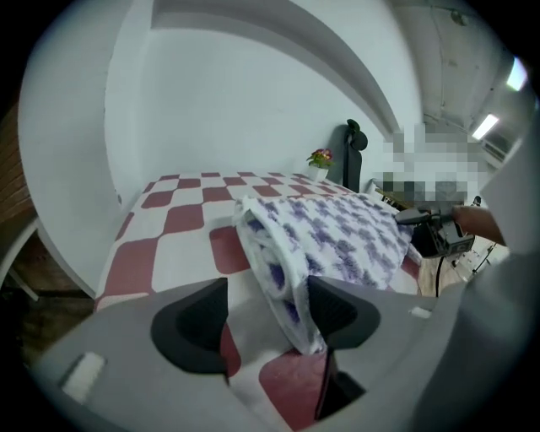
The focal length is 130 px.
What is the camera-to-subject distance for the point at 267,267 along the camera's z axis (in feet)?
0.41

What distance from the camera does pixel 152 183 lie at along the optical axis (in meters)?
0.29

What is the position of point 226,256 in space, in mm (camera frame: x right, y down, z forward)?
(-54, 53, 152)

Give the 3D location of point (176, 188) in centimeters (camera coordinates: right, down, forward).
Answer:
(-24.7, -7.1, 29.1)

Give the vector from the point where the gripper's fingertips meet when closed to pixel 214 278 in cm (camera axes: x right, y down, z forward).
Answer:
(-6.8, 1.6, 1.5)

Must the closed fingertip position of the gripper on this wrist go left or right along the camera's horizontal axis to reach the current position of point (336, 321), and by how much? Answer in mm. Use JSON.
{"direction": "right", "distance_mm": 29}

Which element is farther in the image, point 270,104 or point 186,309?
point 270,104

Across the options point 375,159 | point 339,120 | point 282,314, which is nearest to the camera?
point 282,314

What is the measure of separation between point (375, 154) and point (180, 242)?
1.72 m

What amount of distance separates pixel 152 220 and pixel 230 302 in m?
0.20

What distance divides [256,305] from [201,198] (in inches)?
9.71

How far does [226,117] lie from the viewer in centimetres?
38.1

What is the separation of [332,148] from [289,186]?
497mm

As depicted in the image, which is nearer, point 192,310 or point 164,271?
point 192,310

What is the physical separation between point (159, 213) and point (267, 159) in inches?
18.64

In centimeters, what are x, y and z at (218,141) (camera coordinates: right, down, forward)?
(-19.0, -27.3, 41.3)

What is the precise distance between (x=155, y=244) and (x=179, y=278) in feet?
0.23

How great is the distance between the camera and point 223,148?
435mm

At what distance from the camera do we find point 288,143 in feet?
1.79

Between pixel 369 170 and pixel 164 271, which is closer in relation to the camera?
pixel 164 271

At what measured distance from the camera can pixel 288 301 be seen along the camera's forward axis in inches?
4.30

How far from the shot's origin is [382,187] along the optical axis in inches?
42.76

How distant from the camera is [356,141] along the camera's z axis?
647 mm

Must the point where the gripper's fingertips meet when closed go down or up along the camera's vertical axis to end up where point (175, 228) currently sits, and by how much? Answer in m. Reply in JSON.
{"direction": "up", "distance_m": 0.033}

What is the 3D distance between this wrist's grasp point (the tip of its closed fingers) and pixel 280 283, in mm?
20

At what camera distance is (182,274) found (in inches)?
4.66

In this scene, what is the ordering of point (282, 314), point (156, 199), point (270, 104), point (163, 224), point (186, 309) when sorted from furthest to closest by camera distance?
point (270, 104) > point (156, 199) > point (163, 224) > point (282, 314) > point (186, 309)
